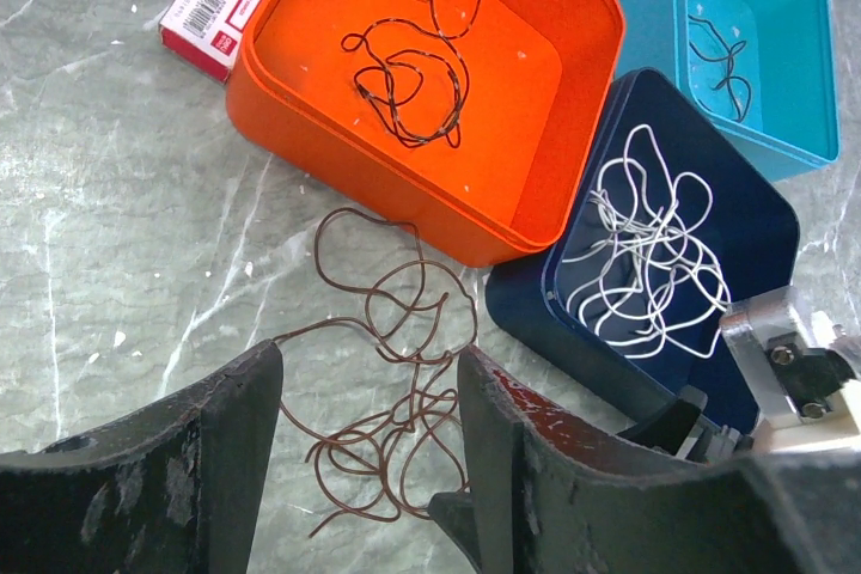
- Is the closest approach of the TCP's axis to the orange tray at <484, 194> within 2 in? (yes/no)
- No
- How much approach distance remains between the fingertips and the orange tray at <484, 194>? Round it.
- About 17 cm along the axis.
